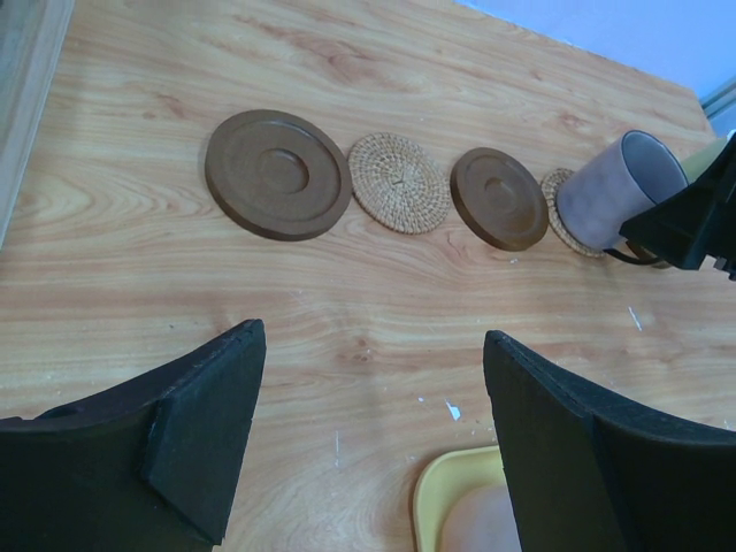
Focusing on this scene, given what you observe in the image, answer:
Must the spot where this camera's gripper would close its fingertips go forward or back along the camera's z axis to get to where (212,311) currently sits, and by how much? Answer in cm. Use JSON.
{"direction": "forward", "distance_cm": 13.4}

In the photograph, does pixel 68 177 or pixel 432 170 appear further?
pixel 432 170

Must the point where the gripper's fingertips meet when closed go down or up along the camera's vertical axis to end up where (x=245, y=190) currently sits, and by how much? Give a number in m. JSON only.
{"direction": "up", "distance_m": 0.082}

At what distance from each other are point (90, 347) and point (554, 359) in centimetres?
34.7

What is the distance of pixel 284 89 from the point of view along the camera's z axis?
0.38 meters

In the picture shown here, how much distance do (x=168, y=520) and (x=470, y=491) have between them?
258mm

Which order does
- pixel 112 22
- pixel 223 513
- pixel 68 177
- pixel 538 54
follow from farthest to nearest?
pixel 538 54 > pixel 112 22 > pixel 68 177 > pixel 223 513

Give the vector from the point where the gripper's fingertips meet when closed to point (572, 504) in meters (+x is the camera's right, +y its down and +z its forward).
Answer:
(0.037, 0.023, -0.068)

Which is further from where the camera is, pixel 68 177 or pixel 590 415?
pixel 68 177

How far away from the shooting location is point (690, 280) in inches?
20.92

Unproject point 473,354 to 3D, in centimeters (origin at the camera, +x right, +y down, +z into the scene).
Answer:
(7.7, 5.9, 35.5)

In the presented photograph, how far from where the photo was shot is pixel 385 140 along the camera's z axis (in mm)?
396

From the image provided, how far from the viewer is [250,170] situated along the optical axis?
323mm

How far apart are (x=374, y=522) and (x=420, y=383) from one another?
9.6cm

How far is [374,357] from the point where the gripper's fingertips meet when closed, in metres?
0.17

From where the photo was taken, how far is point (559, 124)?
53.9cm

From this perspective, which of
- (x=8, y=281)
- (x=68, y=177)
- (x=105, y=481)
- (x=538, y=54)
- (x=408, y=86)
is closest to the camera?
(x=105, y=481)

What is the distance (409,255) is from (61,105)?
26.4 centimetres

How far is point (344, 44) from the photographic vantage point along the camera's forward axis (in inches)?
17.03

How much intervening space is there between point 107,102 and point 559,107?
1.617 ft

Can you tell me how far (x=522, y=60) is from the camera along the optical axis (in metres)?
0.56

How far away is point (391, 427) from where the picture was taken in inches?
11.95

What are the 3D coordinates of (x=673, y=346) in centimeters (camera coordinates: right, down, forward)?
(31.4, 7.0, 46.7)

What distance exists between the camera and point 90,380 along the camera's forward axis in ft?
0.79

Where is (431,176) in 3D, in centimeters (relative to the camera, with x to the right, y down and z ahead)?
(5.1, -9.3, 40.5)

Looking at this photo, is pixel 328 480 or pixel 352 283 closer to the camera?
pixel 328 480

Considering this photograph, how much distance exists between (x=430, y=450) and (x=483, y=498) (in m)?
0.05
